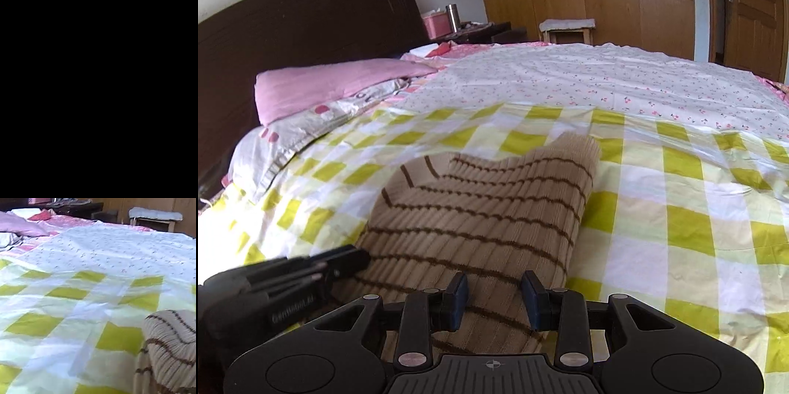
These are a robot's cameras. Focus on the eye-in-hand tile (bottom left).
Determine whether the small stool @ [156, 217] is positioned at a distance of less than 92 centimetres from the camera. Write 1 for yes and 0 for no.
0
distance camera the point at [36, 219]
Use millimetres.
1233 millimetres
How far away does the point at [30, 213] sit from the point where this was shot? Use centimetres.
125.5 centimetres
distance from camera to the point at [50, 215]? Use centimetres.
134.5 centimetres
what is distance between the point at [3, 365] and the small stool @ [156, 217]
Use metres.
1.811 metres
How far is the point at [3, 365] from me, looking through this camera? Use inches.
9.6 inches
